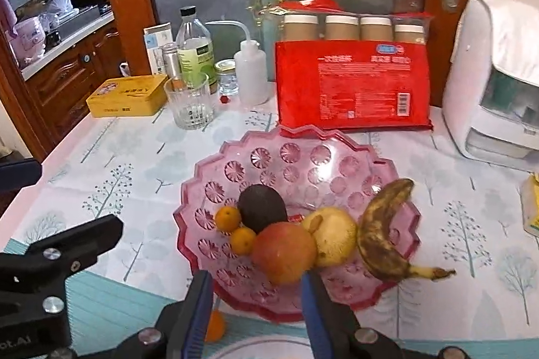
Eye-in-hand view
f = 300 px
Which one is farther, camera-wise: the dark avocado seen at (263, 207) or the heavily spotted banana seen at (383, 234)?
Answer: The dark avocado lies farther out.
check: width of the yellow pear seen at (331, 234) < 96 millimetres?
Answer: yes
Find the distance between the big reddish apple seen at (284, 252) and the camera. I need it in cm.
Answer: Close to 28.6 centimetres.
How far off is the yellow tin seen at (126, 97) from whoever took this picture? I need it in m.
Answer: 0.573 metres from the camera.
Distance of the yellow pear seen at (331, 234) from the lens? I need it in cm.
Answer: 30.1 centimetres or so.
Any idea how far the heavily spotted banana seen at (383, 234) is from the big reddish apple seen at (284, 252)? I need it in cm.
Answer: I get 10.1 centimetres.
